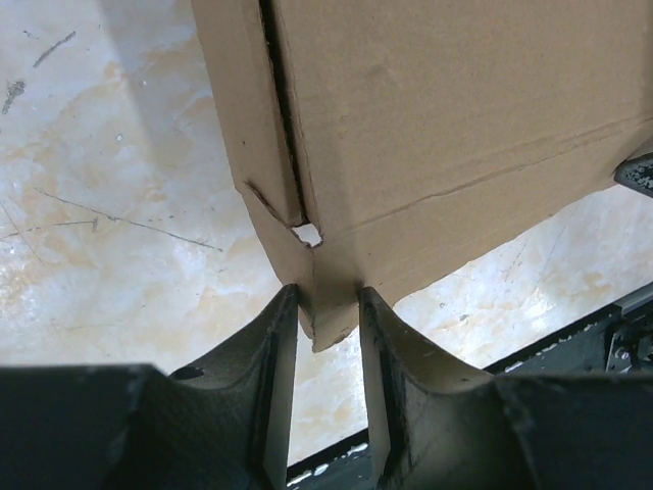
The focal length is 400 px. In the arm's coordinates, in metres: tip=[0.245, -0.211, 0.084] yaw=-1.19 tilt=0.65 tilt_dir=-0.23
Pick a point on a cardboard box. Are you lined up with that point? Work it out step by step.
Cardboard box: at (420, 128)
Going straight down, the gripper lands at: (334, 296)
Gap right in the picture ≈ 0.028 m
Gap up in the picture ≈ 0.060 m
Picture right, in the arm's axes = (cos(yaw), sin(yaw)) = (cos(-1.19), sin(-1.19)) = (0.372, -0.928)
Picture up, in the arm's axes = (-sin(yaw), cos(yaw)) = (0.928, 0.372)
Move = gap right × picture right + gap up × picture up = 0.028 × (0.372, -0.928) + 0.060 × (0.928, 0.372) = (0.066, -0.004) m
Target = tip + move = (0.245, -0.211) + (0.066, -0.004) = (0.311, -0.215) m
Distance to move = √(0.066² + (-0.004)²) = 0.066 m
Lined up (within 0.02 m)? 0.066 ≥ 0.02, so no
